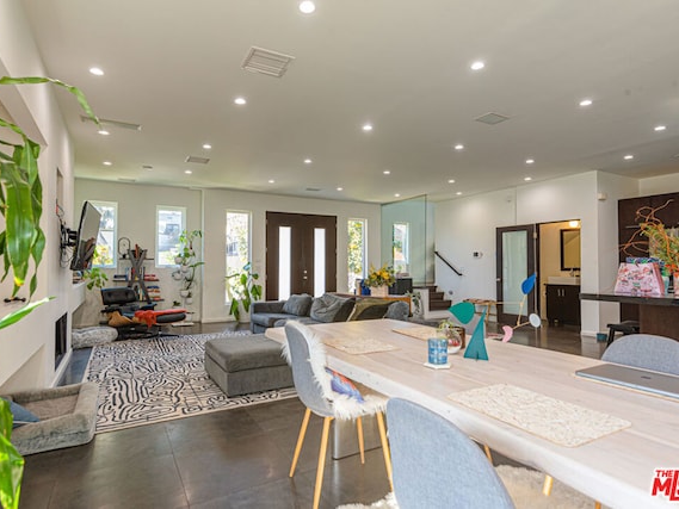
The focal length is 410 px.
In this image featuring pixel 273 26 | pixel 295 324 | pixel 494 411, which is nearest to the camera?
pixel 494 411

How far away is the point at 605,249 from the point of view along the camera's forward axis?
23.7ft

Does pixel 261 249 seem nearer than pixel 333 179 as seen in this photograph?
No

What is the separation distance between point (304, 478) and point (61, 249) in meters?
3.61

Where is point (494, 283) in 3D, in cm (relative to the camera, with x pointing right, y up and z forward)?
(334, -62, 895)

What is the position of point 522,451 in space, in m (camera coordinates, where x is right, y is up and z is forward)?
(0.45, -0.48, 1.02)

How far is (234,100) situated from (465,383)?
3597mm

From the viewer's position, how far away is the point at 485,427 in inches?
44.1

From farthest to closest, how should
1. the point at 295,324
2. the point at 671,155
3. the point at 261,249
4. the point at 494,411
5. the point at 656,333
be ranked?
the point at 261,249 > the point at 671,155 > the point at 656,333 > the point at 295,324 > the point at 494,411

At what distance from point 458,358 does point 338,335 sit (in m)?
0.82

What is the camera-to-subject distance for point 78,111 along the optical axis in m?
4.33

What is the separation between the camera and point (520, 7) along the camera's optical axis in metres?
2.63

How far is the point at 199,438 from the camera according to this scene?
2.81m

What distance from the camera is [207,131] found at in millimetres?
4997

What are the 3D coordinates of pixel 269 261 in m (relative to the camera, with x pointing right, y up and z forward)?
(-1.61, -0.16, 9.25)

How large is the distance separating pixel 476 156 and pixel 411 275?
14.5 feet

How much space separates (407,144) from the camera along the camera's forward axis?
5609 millimetres

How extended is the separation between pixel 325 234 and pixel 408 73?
6648mm

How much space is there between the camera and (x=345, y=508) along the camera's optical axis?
1968 millimetres

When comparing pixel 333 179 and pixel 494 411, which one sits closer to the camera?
pixel 494 411

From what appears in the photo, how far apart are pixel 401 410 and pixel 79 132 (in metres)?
5.63

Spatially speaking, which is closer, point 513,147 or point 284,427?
point 284,427

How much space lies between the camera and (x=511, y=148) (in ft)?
19.0
